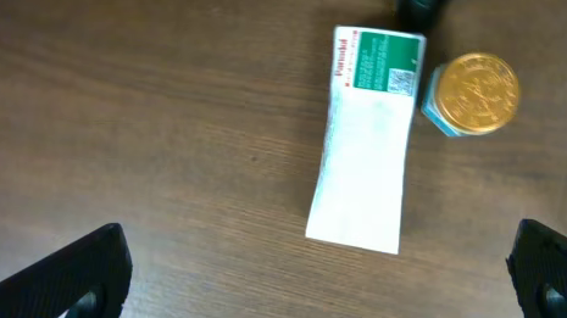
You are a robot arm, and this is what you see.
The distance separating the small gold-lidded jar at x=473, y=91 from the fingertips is 0.129 meters.
